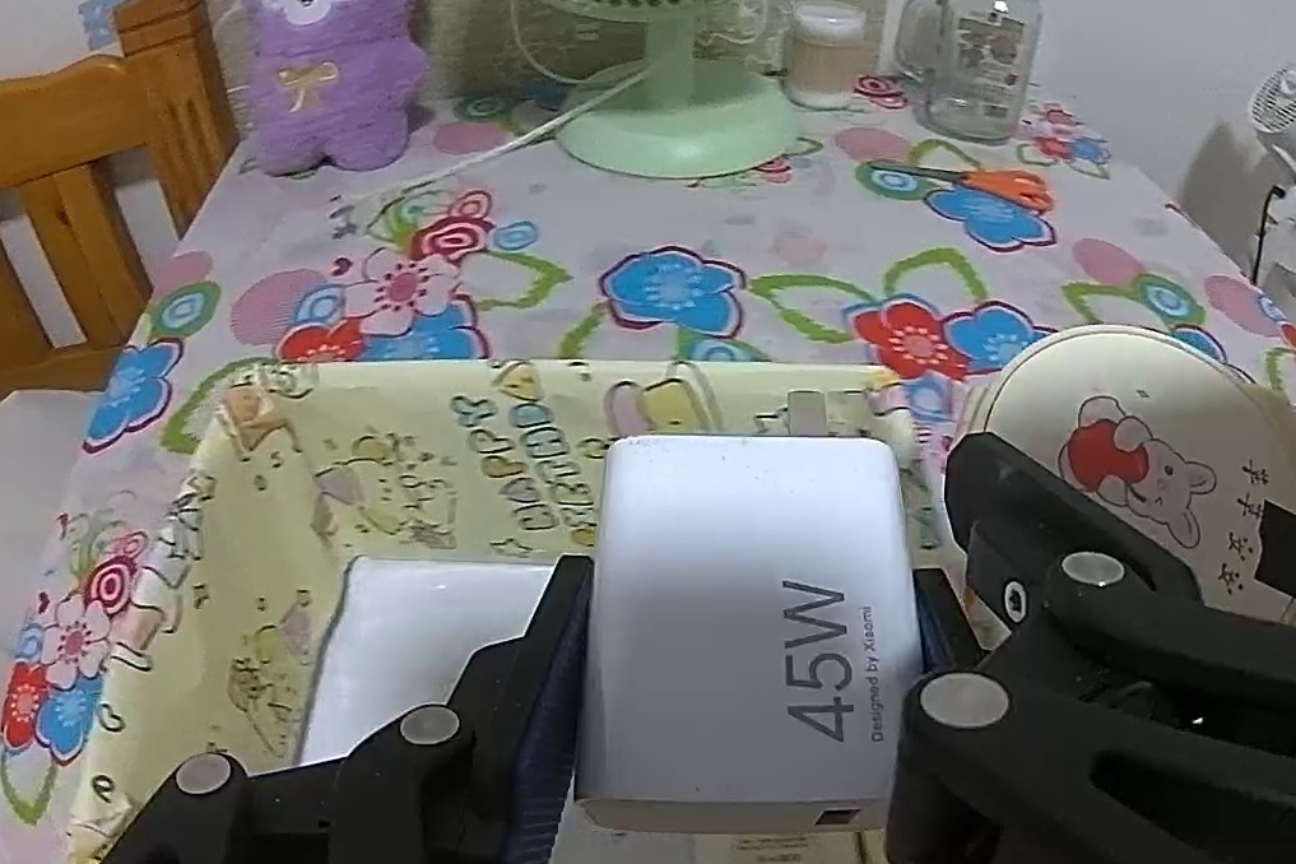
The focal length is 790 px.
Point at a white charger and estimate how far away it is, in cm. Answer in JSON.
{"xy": [753, 628], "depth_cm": 9.8}
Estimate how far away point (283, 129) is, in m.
0.451
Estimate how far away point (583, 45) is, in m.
0.579
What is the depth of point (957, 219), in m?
0.472
